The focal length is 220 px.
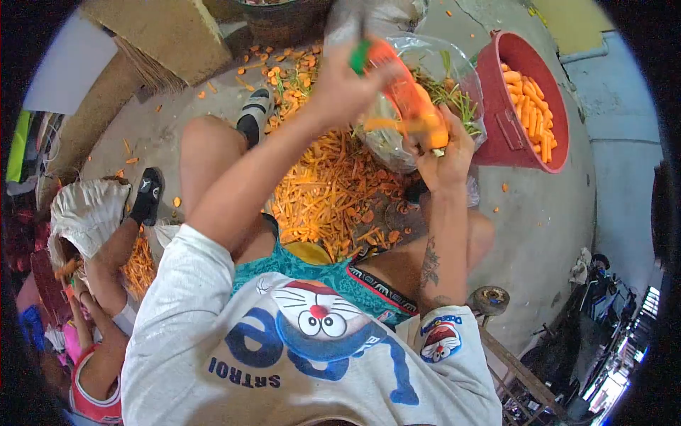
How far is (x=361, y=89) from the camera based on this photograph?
0.657 ft

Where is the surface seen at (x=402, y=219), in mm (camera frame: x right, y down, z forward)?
(271, 14, 887)

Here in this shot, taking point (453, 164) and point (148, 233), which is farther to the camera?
point (148, 233)

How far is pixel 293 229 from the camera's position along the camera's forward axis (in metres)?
0.83

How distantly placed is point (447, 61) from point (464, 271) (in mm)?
543

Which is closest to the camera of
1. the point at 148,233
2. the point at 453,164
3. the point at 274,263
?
the point at 453,164

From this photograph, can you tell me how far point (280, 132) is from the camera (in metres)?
0.23

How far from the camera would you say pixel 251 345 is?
179 millimetres

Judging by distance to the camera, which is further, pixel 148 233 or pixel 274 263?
pixel 148 233

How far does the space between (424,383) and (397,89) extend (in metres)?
0.35

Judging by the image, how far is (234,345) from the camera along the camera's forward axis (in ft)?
0.54

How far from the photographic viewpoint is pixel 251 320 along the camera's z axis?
0.678 ft

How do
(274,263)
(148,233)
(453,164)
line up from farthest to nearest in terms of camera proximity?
(148,233) → (274,263) → (453,164)

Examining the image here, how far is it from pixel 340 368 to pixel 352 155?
2.335 feet

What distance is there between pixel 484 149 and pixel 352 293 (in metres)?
0.92

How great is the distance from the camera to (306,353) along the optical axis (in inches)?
8.44

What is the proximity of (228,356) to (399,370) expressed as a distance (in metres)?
0.18

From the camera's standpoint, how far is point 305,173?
0.77 metres

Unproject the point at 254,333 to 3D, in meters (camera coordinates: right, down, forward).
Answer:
(-0.088, 0.124, 0.195)

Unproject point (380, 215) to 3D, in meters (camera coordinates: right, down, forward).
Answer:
(0.177, -0.005, 0.879)

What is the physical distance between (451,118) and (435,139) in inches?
1.57

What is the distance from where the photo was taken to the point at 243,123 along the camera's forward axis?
0.66 meters

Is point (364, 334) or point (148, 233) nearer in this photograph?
point (364, 334)
